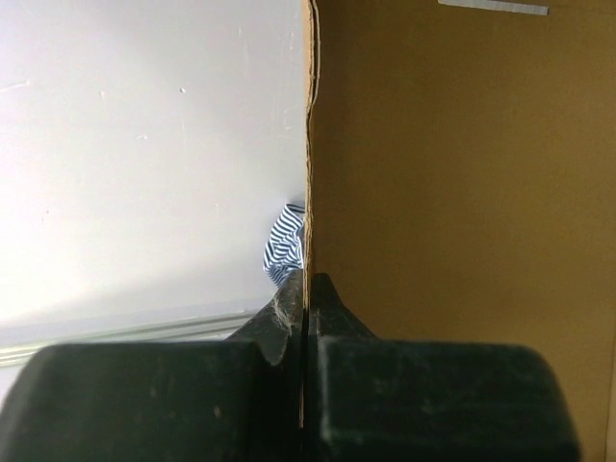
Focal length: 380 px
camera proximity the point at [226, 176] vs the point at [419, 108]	The point at [419, 108].
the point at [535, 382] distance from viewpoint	3.3 centimetres.
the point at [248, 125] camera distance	56.8 centimetres.
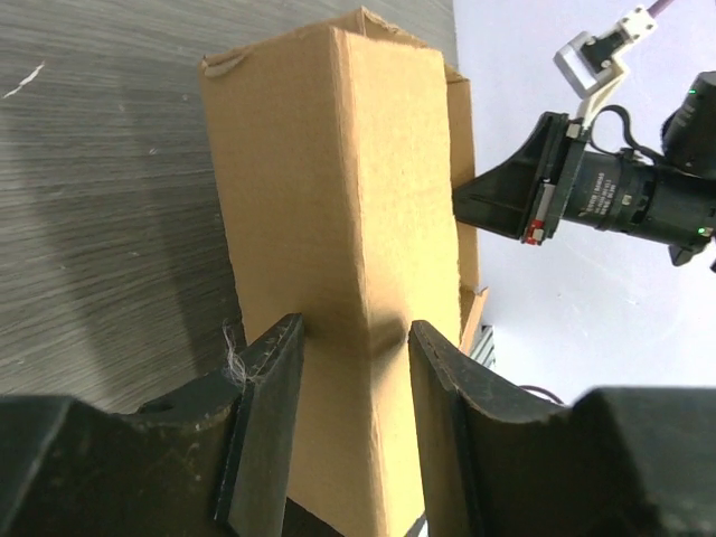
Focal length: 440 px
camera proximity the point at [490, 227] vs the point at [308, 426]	The point at [308, 426].
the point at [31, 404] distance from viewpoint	3.5 centimetres.
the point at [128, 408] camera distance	21.9 centimetres.
